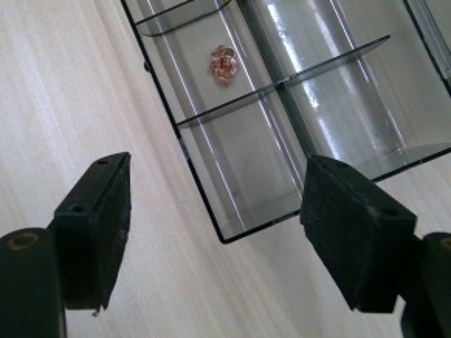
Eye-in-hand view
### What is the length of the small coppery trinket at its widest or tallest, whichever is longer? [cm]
I'd put the small coppery trinket at 2.4 cm.

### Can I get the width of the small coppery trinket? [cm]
Probably around 1.6 cm.

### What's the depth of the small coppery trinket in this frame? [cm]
It's about 20.1 cm away.

